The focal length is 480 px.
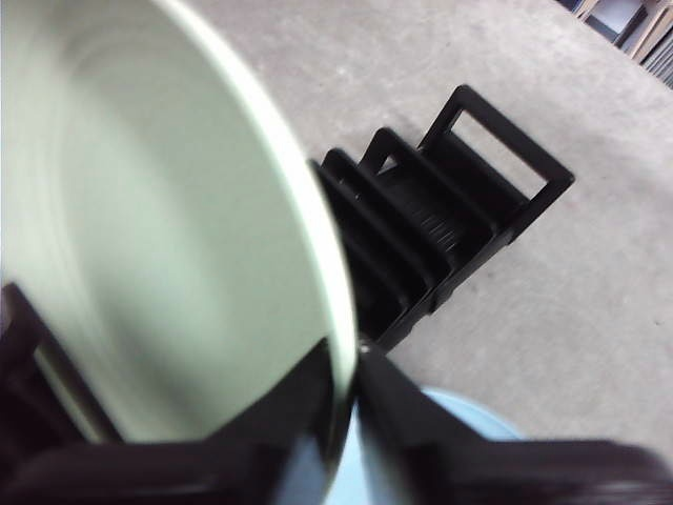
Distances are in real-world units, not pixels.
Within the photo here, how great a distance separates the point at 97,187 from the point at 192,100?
0.215ft

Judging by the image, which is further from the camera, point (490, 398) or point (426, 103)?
point (426, 103)

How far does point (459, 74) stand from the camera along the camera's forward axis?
56.8 cm

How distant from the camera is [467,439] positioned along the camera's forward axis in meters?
0.078

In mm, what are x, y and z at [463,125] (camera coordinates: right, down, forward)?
(126, -135, 507)

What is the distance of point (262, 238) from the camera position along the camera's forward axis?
0.474ft

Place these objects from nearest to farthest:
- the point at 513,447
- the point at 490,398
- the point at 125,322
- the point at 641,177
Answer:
the point at 513,447 < the point at 125,322 < the point at 490,398 < the point at 641,177

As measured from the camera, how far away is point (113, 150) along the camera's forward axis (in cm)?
17.1

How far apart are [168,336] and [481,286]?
0.265 m

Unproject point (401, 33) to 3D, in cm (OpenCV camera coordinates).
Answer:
(6.8, -26.7, 58.0)

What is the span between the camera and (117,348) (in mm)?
196

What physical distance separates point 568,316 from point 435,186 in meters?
0.168

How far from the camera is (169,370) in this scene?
18.3 cm

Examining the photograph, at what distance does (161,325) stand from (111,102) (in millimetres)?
81

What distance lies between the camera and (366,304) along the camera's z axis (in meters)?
0.266

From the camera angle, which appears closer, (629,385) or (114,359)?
(114,359)

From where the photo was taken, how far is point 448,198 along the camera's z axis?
1.049ft

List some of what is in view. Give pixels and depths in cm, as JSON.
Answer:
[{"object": "rack", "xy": [442, 221], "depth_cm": 32.7}, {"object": "green plate", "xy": [158, 241], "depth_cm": 16.9}]
